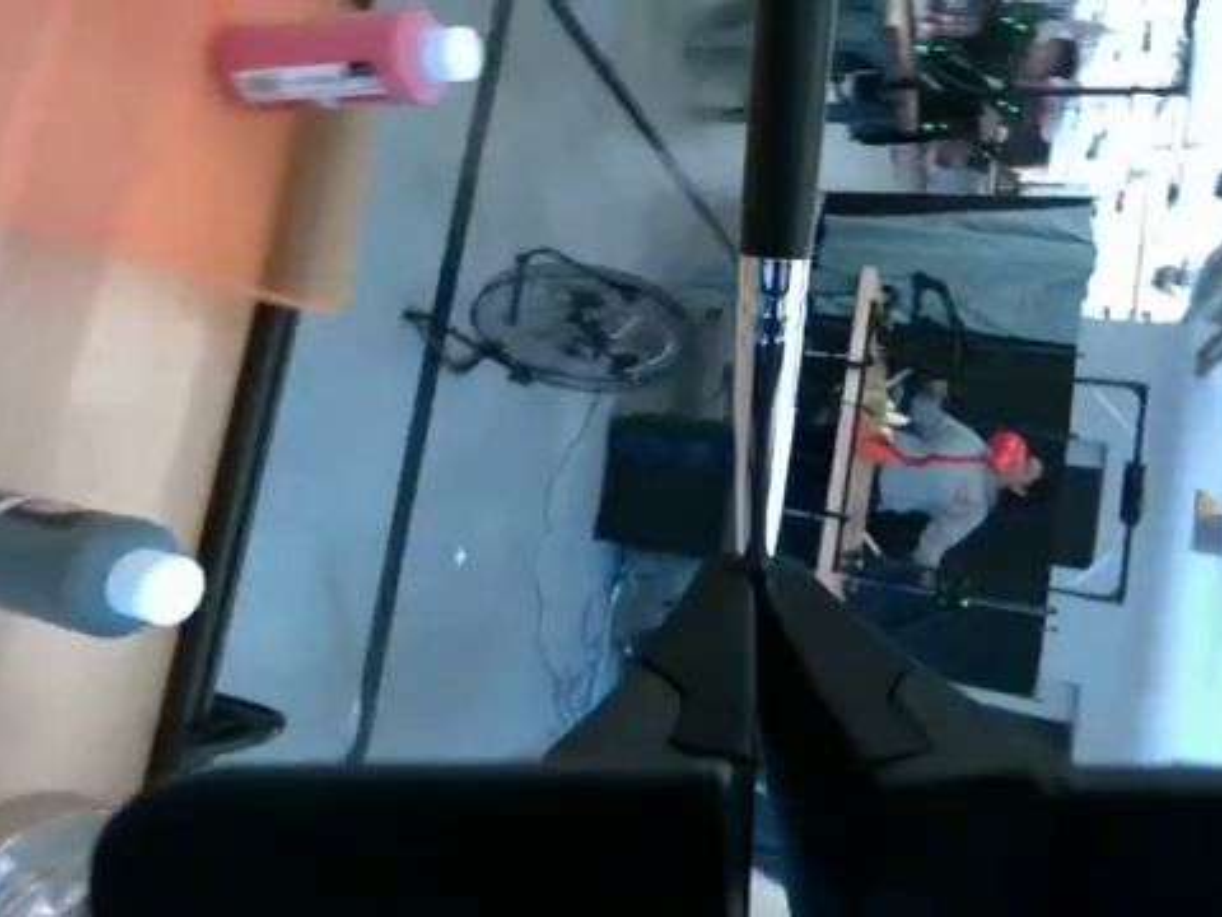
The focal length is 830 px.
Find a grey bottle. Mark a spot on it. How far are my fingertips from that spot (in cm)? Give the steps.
Where the fingertips would meet: at (758, 594), depth: about 10.9 cm
Grey bottle: at (34, 561), depth: about 32.5 cm
Ahead = object depth - fingertip depth = 32.5 - 10.9 = 21.6 cm
Right of the fingertips: about -26.6 cm
Down from the fingertips: about 2.4 cm
Total distance = sqrt(ahead^2 + right^2 + down^2) = sqrt(21.6^2 + (-26.6)^2 + 2.4^2) = 34.3 cm
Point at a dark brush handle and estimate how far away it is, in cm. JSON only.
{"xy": [780, 128], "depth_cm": 8.5}
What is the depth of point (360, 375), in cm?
182.4
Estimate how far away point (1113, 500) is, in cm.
321.5
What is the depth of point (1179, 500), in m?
3.194
